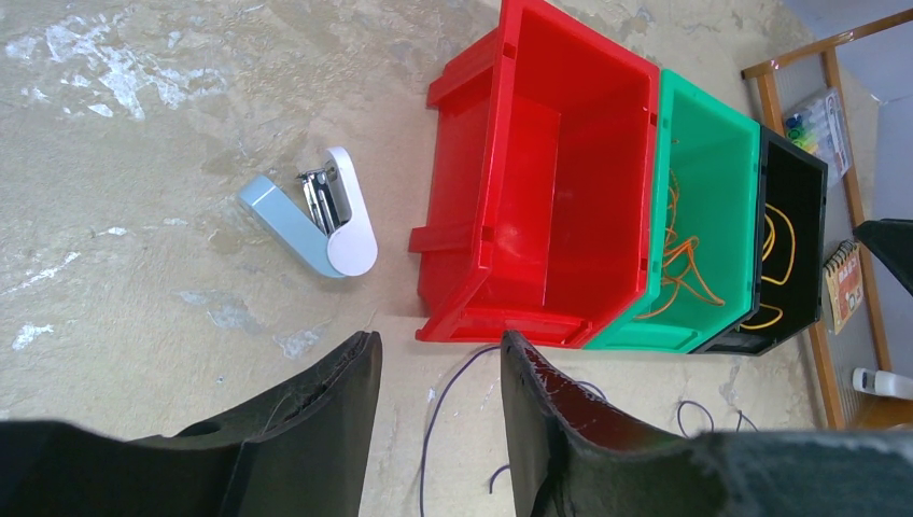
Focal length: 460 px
If this photo were printed across a two-page spread, which page would the green bin seen at (708, 137) be on, right or left?
right
Was the camera aimed too far right to have the green bin seen at (708, 137) centred?
no
Is the strip of image to the left of the black bin seen at (787, 312) narrower than the strip to its right?
no
